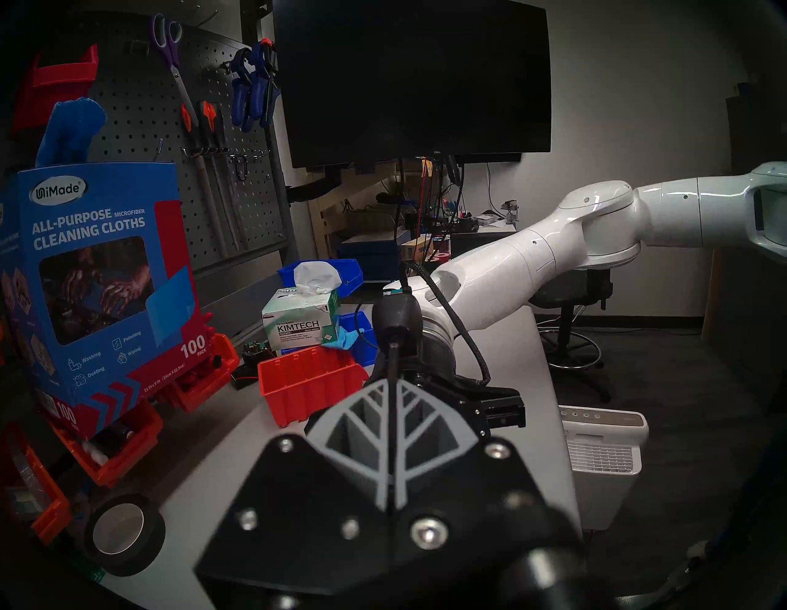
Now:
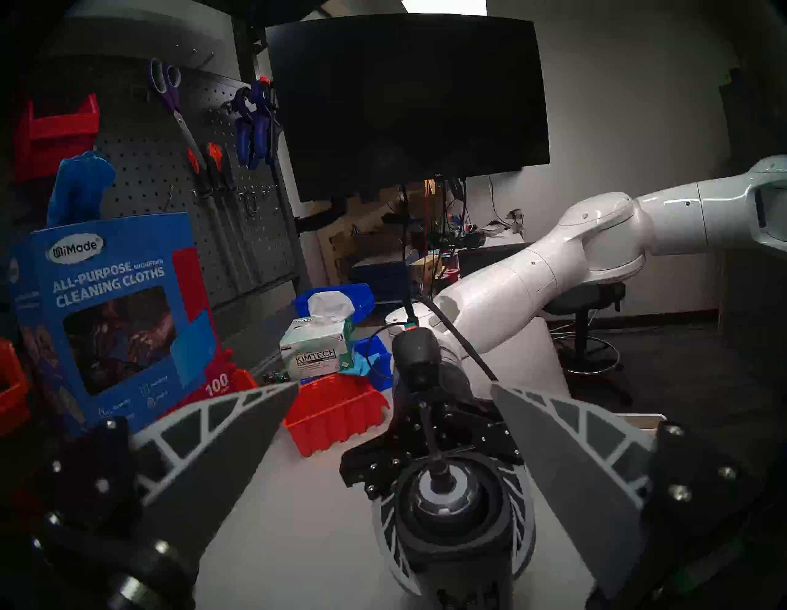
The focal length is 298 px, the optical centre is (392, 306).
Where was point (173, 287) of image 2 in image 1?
[152, 239]
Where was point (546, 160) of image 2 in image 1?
[547, 148]
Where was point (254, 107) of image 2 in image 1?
[252, 69]
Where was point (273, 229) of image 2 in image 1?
[263, 195]
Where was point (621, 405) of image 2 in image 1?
[600, 401]
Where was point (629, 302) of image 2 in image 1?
[614, 302]
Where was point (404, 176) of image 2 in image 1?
[404, 150]
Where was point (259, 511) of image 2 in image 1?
[230, 479]
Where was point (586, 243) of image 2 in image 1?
[586, 227]
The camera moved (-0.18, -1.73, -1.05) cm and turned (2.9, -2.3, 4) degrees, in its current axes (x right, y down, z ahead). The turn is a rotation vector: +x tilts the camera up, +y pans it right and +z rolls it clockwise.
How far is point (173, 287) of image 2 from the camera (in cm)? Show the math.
Same point in image 1: (152, 239)
Lens distortion: too large to triangulate
Depth: about 30.0 cm
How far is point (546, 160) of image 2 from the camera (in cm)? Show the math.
Same point in image 1: (547, 148)
Lens distortion: too large to triangulate
Depth: about 68.8 cm
